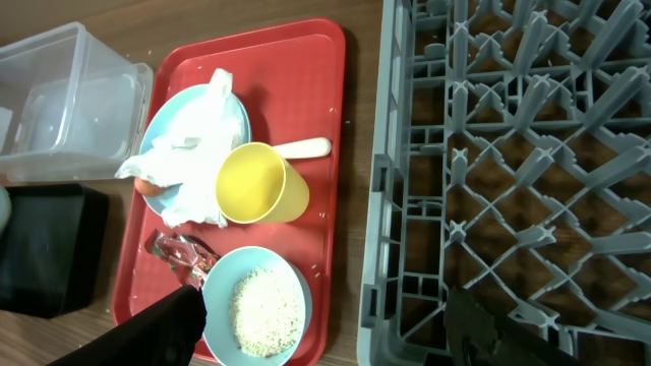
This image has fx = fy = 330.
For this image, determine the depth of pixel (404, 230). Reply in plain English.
I'd say 0.309 m.
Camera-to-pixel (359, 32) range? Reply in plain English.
It's roughly 0.396 m from the lens.
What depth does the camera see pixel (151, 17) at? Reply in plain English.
I'd estimate 0.554 m.
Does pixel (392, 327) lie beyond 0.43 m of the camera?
No
